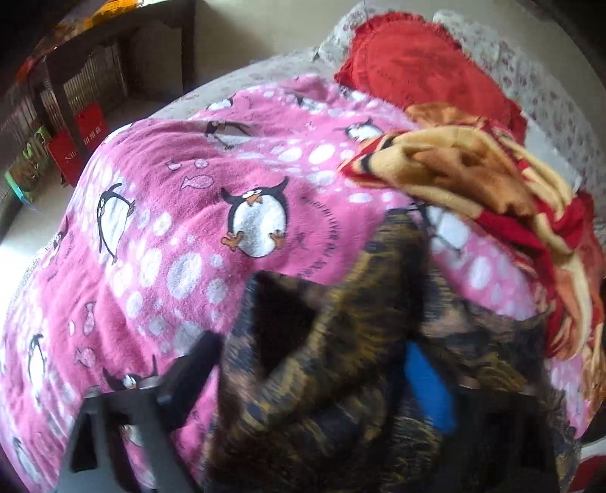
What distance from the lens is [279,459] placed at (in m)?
0.065

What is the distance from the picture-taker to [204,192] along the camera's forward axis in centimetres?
12.2

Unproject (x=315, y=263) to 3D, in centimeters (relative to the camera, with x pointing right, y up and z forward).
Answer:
(0.5, 0.2, 11.4)

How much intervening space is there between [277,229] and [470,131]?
0.183 m

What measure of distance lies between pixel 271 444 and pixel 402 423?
5.4 centimetres

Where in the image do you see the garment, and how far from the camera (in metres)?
(341, 360), 0.073 metres

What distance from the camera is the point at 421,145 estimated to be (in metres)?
0.119

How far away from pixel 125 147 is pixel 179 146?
49 mm

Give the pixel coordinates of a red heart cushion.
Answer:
(417, 60)

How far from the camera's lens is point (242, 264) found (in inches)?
4.33

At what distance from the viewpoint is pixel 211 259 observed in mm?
108

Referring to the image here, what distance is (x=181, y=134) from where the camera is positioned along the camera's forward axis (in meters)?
0.148

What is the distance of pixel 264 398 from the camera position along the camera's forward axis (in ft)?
0.221

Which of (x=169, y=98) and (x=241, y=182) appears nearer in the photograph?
(x=241, y=182)

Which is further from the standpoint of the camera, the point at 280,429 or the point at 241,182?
the point at 241,182

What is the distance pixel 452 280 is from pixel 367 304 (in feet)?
0.246

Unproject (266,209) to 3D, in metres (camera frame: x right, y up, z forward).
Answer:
(-0.021, 0.031, 0.120)

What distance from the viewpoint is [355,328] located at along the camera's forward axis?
76mm

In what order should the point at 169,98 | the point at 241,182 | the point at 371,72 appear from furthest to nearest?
the point at 169,98 → the point at 371,72 → the point at 241,182
